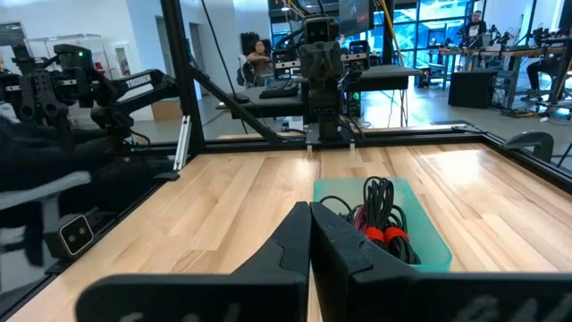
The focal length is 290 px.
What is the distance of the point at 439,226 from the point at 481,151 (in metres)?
0.354

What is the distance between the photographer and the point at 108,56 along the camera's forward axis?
4191 mm

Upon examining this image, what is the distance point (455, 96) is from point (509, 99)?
0.738 m

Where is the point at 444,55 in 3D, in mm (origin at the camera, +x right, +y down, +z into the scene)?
(2702, -1817, 4849)

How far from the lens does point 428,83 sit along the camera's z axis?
528.3cm

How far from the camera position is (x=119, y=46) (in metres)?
4.169

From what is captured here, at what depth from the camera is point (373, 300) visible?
51 mm

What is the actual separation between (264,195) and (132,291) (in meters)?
0.501

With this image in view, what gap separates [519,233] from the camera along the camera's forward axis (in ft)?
1.222

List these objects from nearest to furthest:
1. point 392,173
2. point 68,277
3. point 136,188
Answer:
point 68,277 → point 392,173 → point 136,188

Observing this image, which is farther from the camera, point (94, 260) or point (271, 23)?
point (271, 23)

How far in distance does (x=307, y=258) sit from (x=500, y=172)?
0.625 m

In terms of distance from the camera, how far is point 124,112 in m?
0.801

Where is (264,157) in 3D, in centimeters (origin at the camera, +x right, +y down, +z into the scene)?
(-5.0, -1.4, 72.6)

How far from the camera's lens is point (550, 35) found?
12.543 feet

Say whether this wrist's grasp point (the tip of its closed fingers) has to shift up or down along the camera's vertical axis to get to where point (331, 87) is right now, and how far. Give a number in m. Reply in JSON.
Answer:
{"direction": "up", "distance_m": 0.202}

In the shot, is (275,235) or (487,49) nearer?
(275,235)

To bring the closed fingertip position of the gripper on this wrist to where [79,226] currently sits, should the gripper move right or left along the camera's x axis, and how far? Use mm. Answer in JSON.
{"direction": "left", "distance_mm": 299}

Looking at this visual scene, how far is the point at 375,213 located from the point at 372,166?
261 mm

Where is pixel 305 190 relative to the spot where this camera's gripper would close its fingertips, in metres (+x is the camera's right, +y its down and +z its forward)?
(0.027, 0.032, 0.433)

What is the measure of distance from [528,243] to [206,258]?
40.6 cm

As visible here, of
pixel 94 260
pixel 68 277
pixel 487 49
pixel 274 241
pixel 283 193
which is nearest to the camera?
pixel 274 241

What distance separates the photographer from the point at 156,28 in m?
4.602

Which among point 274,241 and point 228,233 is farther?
point 228,233

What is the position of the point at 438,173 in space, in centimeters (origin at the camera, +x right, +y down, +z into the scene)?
(29.7, 2.1, 55.6)

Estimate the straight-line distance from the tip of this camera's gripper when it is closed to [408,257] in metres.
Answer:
0.253

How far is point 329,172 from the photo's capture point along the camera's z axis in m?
0.609
